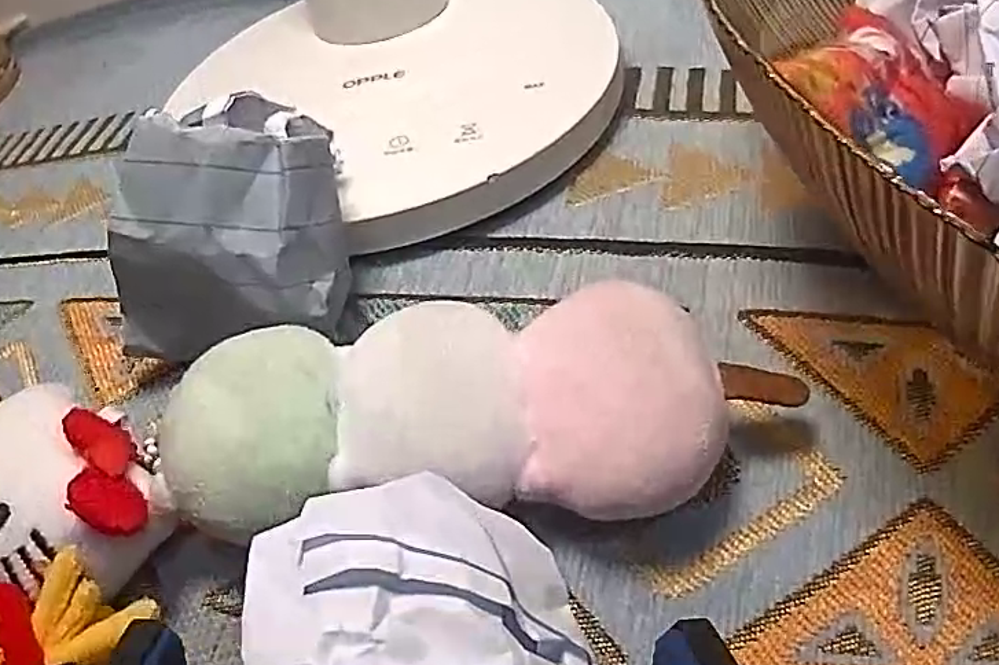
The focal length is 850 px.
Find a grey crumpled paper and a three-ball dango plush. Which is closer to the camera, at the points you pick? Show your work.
Grey crumpled paper: at (232, 239), depth ~ 18.1 cm
Three-ball dango plush: at (445, 404), depth ~ 15.6 cm
Depths: 15.6 < 18.1
Answer: three-ball dango plush
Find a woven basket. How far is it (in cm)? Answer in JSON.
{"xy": [954, 253], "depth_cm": 10.1}
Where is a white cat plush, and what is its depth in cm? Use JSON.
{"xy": [19, 528], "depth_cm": 15.6}
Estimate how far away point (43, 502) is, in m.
0.158
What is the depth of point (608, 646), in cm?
14.9
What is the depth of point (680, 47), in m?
0.257
